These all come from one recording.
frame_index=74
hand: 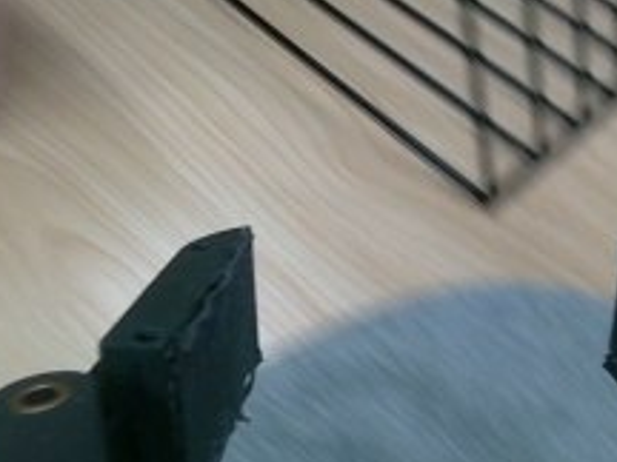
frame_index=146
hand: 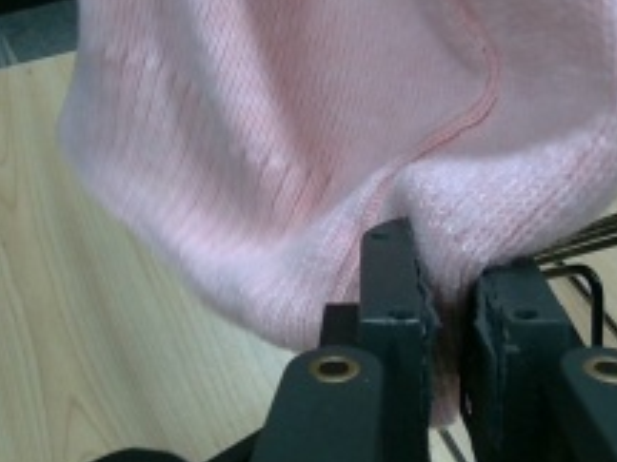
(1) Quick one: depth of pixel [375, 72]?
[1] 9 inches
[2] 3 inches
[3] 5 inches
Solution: 3
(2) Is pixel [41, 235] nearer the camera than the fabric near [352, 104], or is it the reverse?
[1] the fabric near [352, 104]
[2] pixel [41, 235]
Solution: 1
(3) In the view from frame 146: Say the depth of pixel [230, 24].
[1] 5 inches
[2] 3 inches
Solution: 1
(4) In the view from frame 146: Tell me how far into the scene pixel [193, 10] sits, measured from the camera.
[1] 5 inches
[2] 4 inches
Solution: 1
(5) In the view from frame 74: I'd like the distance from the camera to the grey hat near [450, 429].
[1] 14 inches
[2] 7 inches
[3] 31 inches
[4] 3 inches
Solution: 2
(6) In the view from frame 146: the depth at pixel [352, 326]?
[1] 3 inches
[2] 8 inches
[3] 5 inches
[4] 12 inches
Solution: 1
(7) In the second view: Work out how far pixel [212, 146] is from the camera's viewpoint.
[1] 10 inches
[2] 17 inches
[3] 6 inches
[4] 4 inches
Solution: 3
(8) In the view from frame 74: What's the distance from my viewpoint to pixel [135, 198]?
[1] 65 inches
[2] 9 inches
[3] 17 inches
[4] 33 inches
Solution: 2
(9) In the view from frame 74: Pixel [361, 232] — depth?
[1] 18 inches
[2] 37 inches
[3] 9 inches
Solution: 3
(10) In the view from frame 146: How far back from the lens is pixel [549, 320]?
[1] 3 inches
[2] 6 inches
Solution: 1
